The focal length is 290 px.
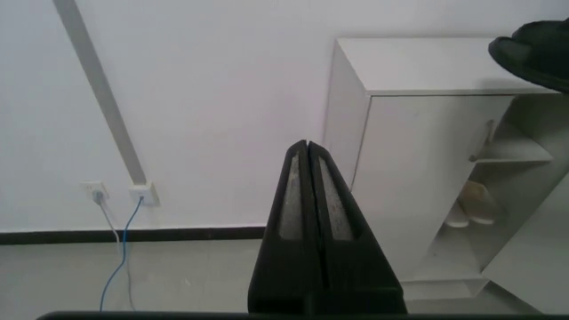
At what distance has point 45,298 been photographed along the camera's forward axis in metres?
1.02

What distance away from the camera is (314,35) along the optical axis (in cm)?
68.3

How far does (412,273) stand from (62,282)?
48.10 inches

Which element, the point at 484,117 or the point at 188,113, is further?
the point at 188,113

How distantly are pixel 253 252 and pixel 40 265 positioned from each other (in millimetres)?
809

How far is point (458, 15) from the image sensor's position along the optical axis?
67.2 cm

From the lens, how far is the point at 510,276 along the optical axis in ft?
2.81

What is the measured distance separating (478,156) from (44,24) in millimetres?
955

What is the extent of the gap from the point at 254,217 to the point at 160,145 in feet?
1.44

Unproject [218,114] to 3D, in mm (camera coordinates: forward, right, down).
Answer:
(809, -180, -138)

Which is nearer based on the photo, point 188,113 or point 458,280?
point 188,113

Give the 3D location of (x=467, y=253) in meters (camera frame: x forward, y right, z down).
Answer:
(0.980, 0.619, 0.302)

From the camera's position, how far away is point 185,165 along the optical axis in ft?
3.04

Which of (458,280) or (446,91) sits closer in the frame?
(446,91)

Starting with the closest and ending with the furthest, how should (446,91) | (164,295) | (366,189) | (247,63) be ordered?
1. (446,91)
2. (366,189)
3. (247,63)
4. (164,295)

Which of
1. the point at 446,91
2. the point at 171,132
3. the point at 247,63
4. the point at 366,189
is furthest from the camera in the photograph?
the point at 171,132

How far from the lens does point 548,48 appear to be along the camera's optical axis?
0.914ft

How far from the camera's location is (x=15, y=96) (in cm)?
75.2

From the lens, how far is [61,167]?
0.92 m

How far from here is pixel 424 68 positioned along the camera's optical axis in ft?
1.72

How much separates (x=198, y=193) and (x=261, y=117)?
14.91 inches

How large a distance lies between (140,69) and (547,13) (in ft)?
3.20

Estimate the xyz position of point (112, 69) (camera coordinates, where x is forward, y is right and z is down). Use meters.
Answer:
(0.714, -0.419, -0.232)
